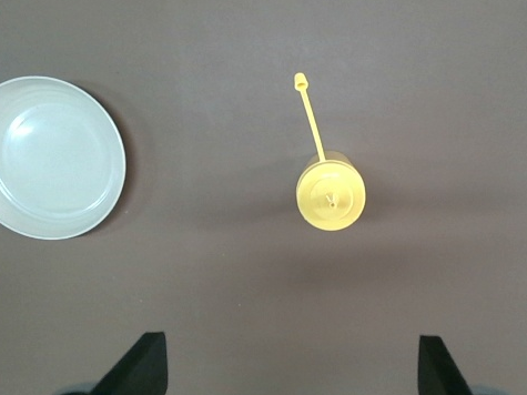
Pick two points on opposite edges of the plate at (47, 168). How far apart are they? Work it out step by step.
True span: about 19.8 cm
Edge pixels: (46, 77), (46, 239)
Span in the image = 239 - 77 = 162 px
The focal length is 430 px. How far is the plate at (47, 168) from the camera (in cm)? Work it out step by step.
Depth = focal length * true span / span in the image = 430 * 19.8 / 162 = 52.6 cm
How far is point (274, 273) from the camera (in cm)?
56.2
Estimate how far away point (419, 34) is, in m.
0.517
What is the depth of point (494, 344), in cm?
57.8
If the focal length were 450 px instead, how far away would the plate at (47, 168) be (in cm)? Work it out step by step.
Depth = focal length * true span / span in the image = 450 * 19.8 / 162 = 55.0 cm
